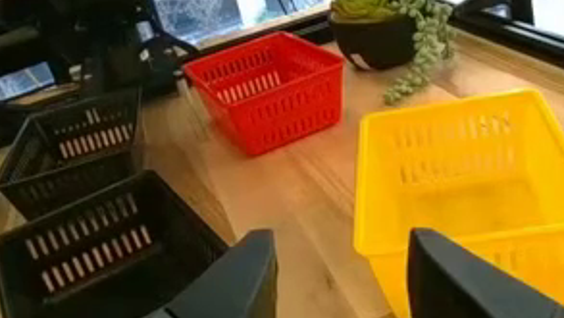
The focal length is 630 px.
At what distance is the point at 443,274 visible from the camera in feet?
0.286

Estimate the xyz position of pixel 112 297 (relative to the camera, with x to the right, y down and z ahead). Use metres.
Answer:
(-0.106, 0.087, 0.395)

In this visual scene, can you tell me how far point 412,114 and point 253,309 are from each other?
0.335 metres

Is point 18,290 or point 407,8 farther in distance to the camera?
point 407,8

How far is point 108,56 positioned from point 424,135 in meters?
0.419

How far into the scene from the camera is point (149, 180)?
0.420 metres

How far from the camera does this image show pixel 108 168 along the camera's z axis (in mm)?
475

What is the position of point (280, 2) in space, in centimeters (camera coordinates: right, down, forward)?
(-0.9, -83.6, 334.7)

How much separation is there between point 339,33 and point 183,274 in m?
0.326

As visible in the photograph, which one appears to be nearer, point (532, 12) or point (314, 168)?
point (314, 168)

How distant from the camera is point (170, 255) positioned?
1.374 ft

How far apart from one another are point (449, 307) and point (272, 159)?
421 mm

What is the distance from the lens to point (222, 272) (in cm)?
8.5

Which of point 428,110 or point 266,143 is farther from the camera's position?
point 266,143

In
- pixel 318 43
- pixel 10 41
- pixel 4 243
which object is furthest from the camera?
pixel 10 41

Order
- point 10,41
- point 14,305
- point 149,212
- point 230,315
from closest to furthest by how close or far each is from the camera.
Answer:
point 230,315, point 14,305, point 149,212, point 10,41

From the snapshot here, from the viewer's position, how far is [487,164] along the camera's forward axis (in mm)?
407

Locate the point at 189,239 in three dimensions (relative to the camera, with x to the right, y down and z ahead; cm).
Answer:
(-5.6, 4.9, 38.4)

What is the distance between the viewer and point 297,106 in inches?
20.47

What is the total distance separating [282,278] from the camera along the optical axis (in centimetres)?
37.2

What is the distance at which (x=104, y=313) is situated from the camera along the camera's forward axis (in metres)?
0.384

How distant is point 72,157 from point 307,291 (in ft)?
1.112

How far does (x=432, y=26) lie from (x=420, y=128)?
23.9 centimetres
